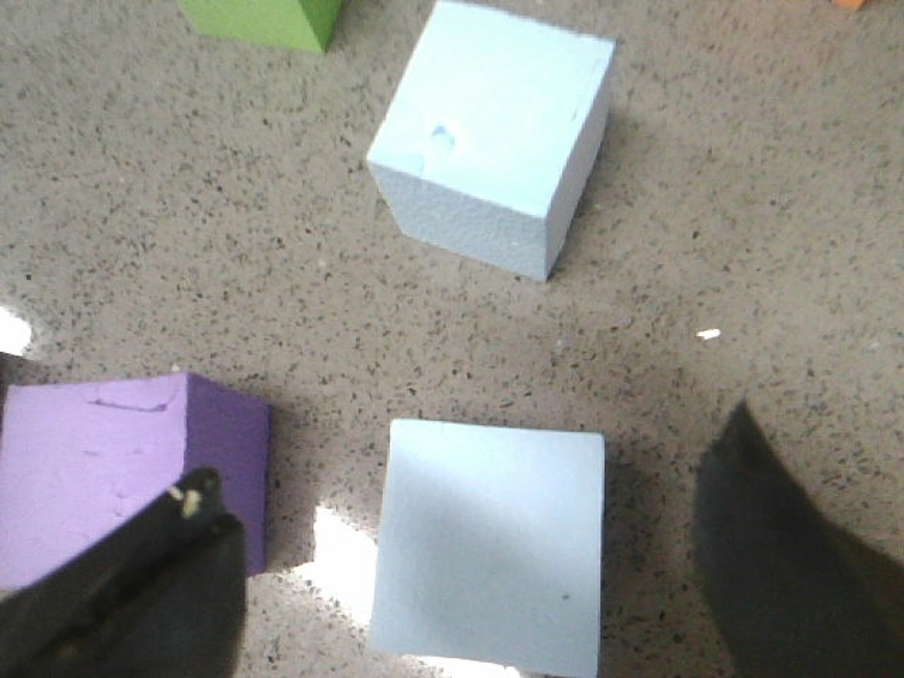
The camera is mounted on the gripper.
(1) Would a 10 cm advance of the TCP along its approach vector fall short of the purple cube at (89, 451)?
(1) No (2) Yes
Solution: (1)
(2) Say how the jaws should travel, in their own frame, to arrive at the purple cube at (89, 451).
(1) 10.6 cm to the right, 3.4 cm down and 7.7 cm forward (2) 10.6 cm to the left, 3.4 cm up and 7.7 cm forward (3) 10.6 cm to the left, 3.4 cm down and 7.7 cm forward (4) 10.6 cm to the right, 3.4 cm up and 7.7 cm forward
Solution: (3)
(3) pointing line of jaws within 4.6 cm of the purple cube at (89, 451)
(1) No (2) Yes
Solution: (1)
